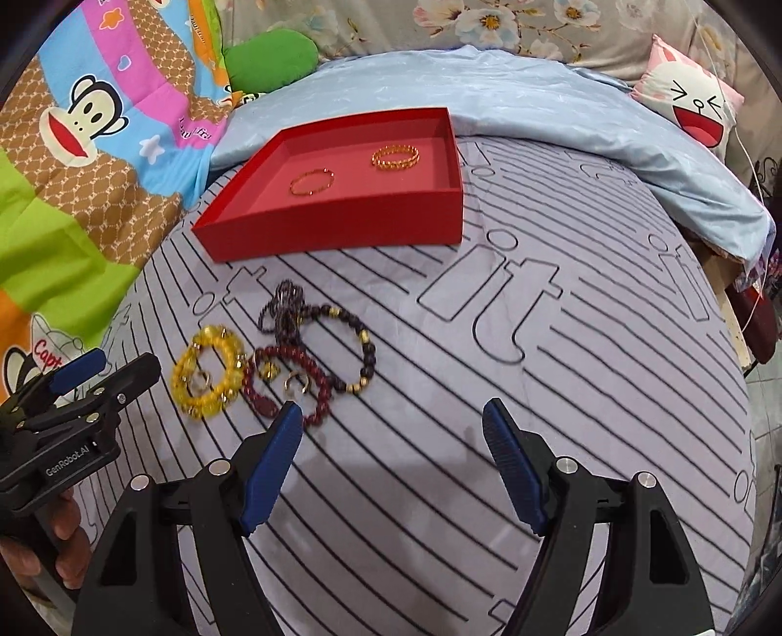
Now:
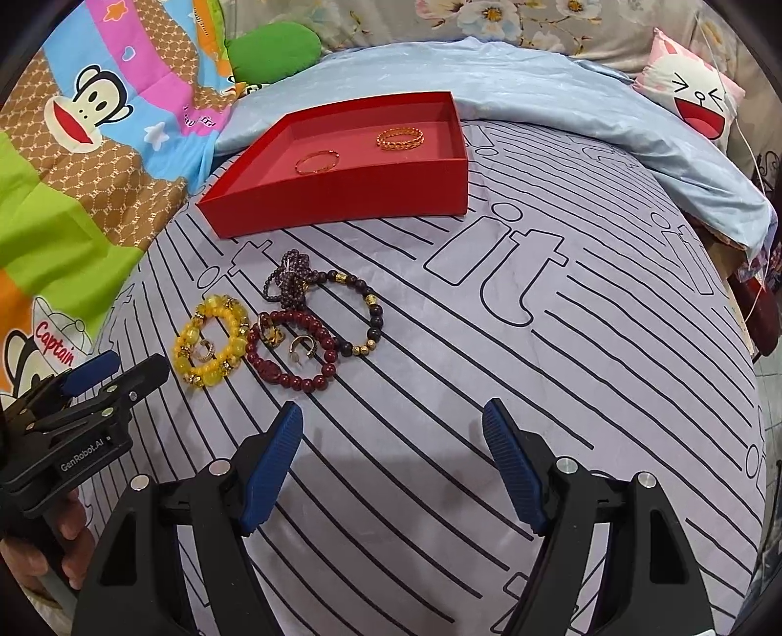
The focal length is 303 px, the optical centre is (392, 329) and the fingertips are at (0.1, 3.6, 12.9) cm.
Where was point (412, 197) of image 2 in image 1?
[407, 226]
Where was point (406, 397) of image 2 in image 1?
[400, 436]
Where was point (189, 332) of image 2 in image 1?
[186, 362]
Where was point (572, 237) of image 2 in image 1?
[567, 265]
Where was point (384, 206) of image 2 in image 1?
[379, 234]
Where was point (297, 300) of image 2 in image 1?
[291, 336]
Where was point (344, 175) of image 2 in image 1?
[338, 204]
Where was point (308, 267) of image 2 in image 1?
[301, 300]
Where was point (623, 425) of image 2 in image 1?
[613, 461]
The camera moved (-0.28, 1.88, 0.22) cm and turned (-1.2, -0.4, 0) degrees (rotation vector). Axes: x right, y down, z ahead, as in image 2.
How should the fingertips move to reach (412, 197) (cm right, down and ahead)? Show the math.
In image 1: (407, 226)
Lens distortion: too large to triangulate
Depth by eye ~ 21.1 cm
Right of the camera ~ 1.5 cm
Down from the camera ~ -9.8 cm
From the fingertips = (right, down, depth) - fingertips = (1.5, -9.8, 21.1) - (0.1, 3.6, 12.9) = (1.4, -13.4, 8.2) cm
Would closing now pinch that exact spot? no
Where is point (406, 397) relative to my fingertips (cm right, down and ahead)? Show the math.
In image 1: (400, 436)
Lens distortion: too large to triangulate
Depth by eye ~ 15.5 cm
Right of the camera = (x - centre x) * depth / focal length = (406 - 392) * 15.5 / 303 = 0.7 cm
Down from the camera = (y - centre y) * depth / focal length = (397 - 329) * 15.5 / 303 = 3.5 cm
From the fingertips = (right, down, depth) - fingertips = (0.7, 3.5, 15.5) - (0.1, 3.6, 12.9) = (0.6, -0.1, 2.6) cm
Would closing now pinch that exact spot? no
